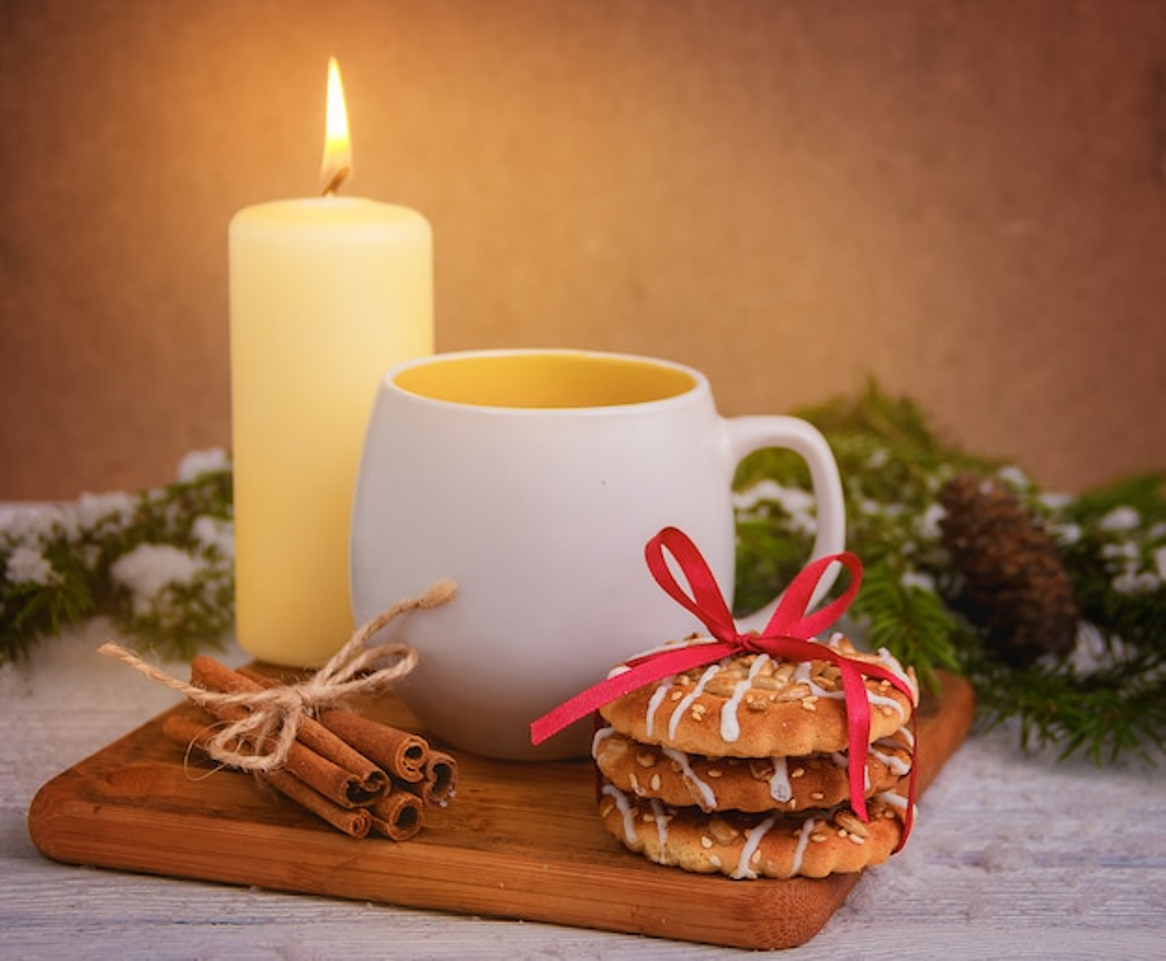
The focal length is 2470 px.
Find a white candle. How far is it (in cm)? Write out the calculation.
Position in the image: (313, 399)
Opposite edges: (274, 662), (330, 97)
Apparent size = √((330 - 274)² + (662 - 97)²) = 568 px
True size ≈ 15.6 cm
Distance = focal length · true size / apparent size = 2470 · 15.6 / 568 = 67.8 cm
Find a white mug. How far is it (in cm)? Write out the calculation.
Position in the image: (544, 526)
Opposite edges: (384, 637), (794, 418)
Apparent size = √((794 - 384)² + (637 - 418)²) = 465 px
True size ≈ 11.3 cm
Distance = focal length · true size / apparent size = 2470 · 11.3 / 465 = 60.0 cm
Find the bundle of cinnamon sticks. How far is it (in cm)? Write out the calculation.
Position in the image: (332, 760)
Opposite edges: (190, 704), (444, 805)
Apparent size = √((444 - 190)² + (805 - 704)²) = 273 px
True size ≈ 6.4 cm
Distance = focal length · true size / apparent size = 2470 · 6.4 / 273 = 57.9 cm
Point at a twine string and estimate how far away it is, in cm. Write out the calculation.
Position in the image: (302, 697)
Opposite edges: (209, 742), (455, 589)
Apparent size = √((455 - 209)² + (742 - 589)²) = 290 px
True size ≈ 7.0 cm
Distance = focal length · true size / apparent size = 2470 · 7.0 / 290 = 59.6 cm
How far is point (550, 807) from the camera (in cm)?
59.3
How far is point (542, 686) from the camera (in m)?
0.603
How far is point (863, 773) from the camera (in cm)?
54.4
